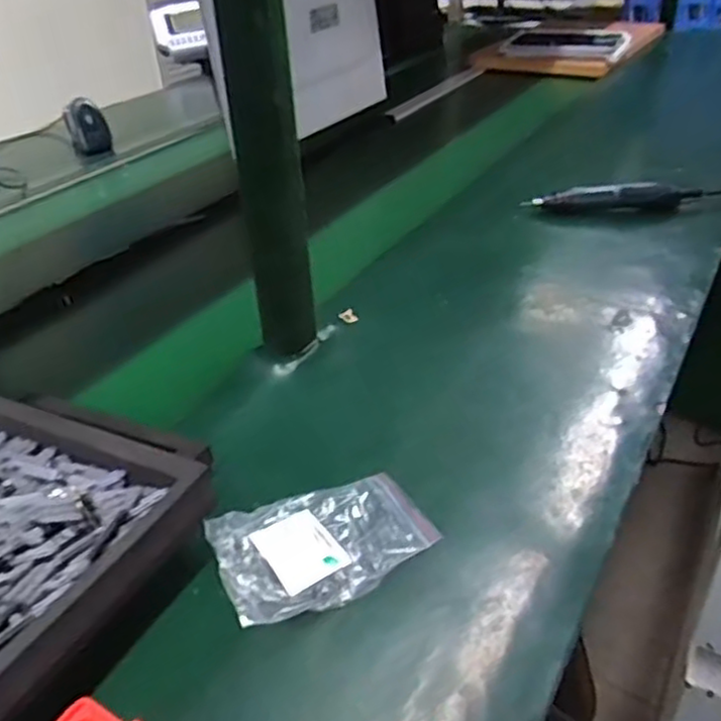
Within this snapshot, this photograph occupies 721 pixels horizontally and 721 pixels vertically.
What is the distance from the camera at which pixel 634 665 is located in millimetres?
1242

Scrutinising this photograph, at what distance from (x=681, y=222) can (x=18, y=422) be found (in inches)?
32.87

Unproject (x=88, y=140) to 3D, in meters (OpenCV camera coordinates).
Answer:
(-0.519, -0.419, 1.343)

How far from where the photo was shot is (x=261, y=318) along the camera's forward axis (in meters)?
0.739

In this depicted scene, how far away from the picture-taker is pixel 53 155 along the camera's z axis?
148.0 centimetres

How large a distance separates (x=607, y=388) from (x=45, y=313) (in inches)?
28.05

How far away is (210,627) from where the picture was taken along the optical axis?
47.2 cm

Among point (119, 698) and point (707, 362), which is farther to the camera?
point (707, 362)

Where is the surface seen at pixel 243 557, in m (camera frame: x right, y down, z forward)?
(-0.083, 0.140, 0.503)

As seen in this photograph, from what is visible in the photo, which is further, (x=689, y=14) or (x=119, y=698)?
(x=689, y=14)

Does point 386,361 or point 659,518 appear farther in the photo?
point 659,518

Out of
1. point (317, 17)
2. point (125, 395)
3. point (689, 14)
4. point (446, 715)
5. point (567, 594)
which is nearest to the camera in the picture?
point (446, 715)

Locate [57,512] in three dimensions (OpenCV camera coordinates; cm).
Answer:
(-21.2, 10.6, 49.4)

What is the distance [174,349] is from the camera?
754 mm

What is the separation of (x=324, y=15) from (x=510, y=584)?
87.4 centimetres

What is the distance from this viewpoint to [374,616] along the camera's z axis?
18.98 inches

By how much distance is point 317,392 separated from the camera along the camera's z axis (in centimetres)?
71.0

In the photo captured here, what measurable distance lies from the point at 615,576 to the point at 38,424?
1.142 meters

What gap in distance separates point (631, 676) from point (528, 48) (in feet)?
4.263

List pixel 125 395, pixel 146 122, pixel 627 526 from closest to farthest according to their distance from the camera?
pixel 125 395 → pixel 627 526 → pixel 146 122

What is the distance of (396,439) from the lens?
2.229 ft

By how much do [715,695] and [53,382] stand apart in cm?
85.4

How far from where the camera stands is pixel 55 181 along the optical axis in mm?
1460
